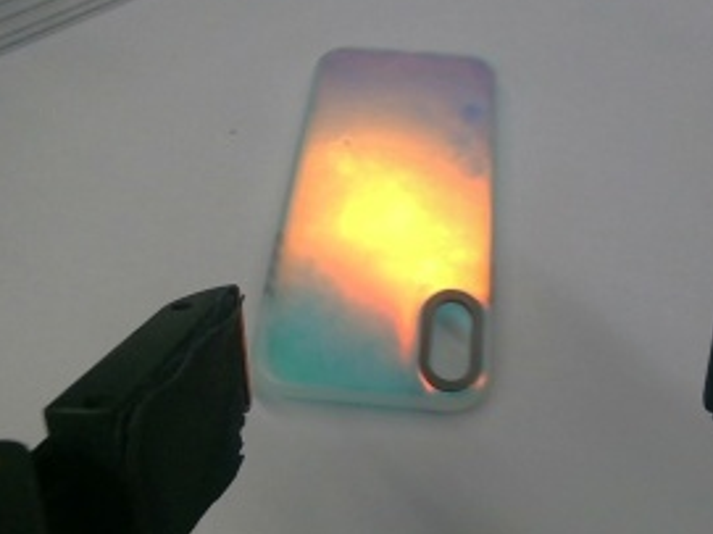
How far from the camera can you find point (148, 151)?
227 mm

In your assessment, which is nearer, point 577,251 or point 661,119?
point 577,251

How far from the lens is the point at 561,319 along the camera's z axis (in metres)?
0.185

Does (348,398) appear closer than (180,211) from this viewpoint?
Yes

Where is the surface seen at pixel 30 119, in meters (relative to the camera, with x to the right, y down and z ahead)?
(-0.125, -0.057, 0.237)

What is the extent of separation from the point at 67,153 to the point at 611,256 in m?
0.205

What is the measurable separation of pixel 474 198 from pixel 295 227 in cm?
6.6

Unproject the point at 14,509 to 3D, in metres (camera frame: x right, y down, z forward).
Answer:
(-0.032, 0.023, 0.057)

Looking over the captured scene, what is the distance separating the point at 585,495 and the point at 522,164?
0.397 feet

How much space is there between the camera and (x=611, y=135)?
0.221 meters

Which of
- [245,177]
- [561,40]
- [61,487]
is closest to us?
[61,487]

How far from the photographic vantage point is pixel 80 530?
65mm

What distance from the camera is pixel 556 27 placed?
0.250 m

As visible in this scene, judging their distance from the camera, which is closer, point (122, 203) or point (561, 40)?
point (122, 203)

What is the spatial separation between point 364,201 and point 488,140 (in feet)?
0.185

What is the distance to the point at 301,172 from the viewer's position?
0.711 feet

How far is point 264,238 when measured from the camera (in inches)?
8.13

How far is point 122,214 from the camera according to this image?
0.703 feet

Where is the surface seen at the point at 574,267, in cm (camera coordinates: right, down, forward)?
(7.7, 0.0, 19.4)

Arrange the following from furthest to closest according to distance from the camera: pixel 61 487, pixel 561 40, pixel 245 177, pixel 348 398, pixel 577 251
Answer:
pixel 561 40
pixel 245 177
pixel 577 251
pixel 348 398
pixel 61 487

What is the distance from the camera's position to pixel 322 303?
0.192m

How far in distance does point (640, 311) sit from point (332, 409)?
0.108 metres

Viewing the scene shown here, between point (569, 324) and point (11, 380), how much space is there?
17.7 cm
